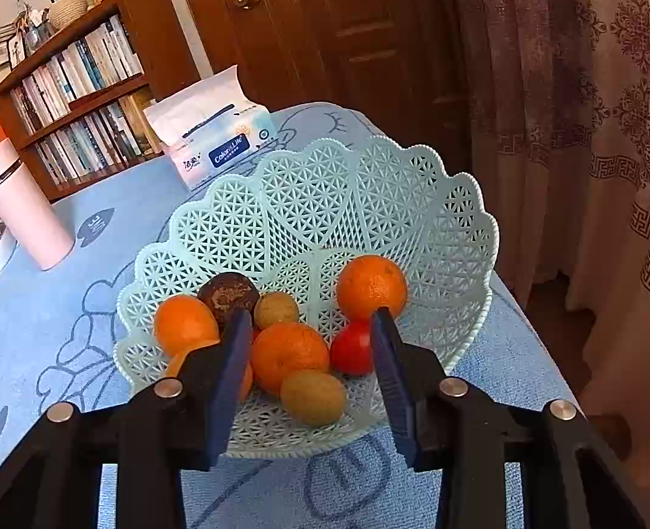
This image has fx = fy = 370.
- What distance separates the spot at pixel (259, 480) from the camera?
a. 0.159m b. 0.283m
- a.
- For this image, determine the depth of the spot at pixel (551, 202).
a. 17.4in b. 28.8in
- b.
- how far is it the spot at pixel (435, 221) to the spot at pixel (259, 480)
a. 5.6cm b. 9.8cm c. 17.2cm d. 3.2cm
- c.
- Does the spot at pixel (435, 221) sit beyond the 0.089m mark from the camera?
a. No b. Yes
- b.
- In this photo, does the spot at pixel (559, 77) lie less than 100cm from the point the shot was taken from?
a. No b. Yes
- b.
